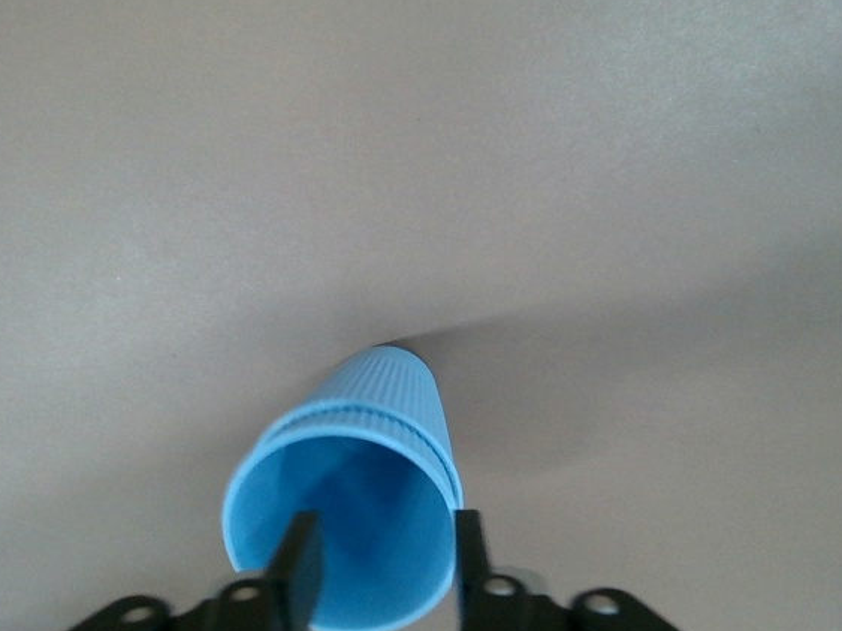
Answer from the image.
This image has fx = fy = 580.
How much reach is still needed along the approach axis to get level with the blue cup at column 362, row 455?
About 11.6 centimetres
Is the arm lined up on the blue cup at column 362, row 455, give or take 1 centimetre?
No
